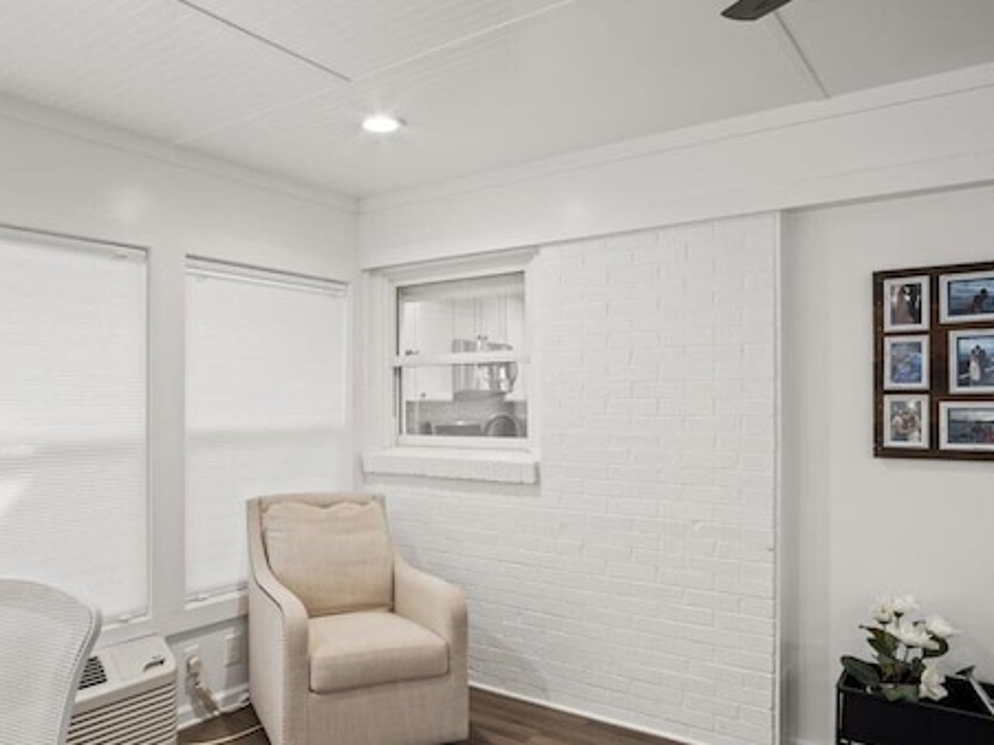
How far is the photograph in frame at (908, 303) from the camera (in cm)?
282.0
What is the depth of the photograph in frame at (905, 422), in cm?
282.4
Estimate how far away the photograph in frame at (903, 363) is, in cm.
282.4
